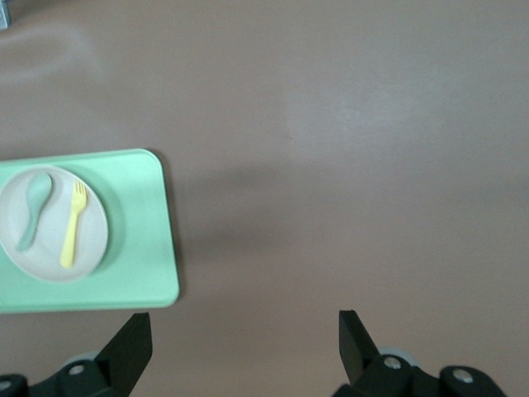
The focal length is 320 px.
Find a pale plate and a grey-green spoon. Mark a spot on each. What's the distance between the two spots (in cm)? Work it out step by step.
Pale plate: pixel (39, 260), depth ≈ 55.0 cm
Grey-green spoon: pixel (39, 189), depth ≈ 51.1 cm
Offset across the image ≈ 12.5 cm
Depth offset = 55.0 - 51.1 = 3.9 cm
Straight-line distance = √(offset across the image² + depth offset²) = √(12.5² + 3.9²) = 13.1 cm
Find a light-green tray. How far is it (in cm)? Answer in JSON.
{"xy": [135, 276], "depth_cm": 54.5}
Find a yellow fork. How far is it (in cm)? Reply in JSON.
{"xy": [79, 189], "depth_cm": 52.1}
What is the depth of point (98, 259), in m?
0.532
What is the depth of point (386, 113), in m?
0.465
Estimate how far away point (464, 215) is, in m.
0.477
